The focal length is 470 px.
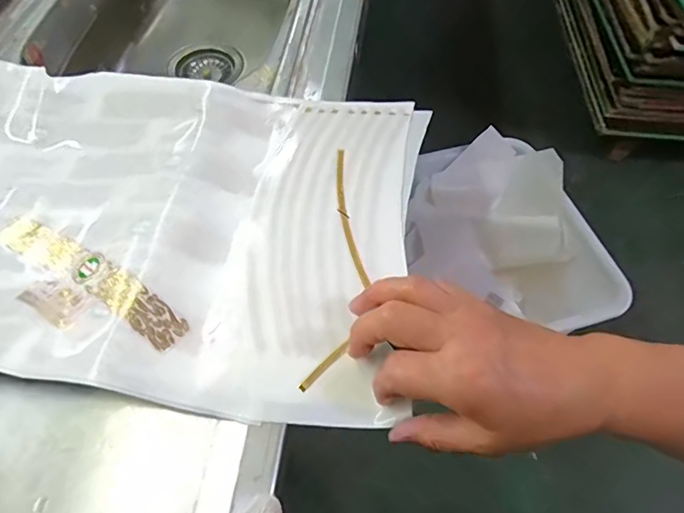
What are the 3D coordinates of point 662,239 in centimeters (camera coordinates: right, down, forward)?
(81.5, -4.3, 119.1)

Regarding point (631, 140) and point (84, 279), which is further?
point (631, 140)

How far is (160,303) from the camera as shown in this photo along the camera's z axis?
12.55 inches

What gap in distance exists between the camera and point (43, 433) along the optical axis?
29.3cm

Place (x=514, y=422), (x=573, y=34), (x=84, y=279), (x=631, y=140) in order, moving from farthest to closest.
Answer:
(x=573, y=34), (x=631, y=140), (x=84, y=279), (x=514, y=422)

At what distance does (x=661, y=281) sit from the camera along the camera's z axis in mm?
1159

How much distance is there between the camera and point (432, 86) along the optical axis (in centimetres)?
115.6

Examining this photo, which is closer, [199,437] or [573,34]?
[199,437]

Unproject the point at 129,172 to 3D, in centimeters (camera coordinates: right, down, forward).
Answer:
(-17.5, -6.9, 38.5)

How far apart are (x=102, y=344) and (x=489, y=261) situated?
83.8 centimetres

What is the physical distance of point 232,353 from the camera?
0.306m

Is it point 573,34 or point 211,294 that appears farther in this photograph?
point 573,34

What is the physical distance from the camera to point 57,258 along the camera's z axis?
0.349 m

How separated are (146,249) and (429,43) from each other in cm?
162.9

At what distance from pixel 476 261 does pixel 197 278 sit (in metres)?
0.780

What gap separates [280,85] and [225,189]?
14.9 centimetres

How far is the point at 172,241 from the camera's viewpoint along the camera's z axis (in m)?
0.343

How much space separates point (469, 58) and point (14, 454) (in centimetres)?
167.7

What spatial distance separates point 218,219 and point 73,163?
0.155m

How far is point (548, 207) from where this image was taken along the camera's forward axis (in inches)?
36.29

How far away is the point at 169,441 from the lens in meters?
0.290

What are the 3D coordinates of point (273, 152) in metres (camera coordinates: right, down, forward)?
(-0.058, -0.088, 0.398)

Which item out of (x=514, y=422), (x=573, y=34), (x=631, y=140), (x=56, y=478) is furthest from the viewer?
(x=573, y=34)
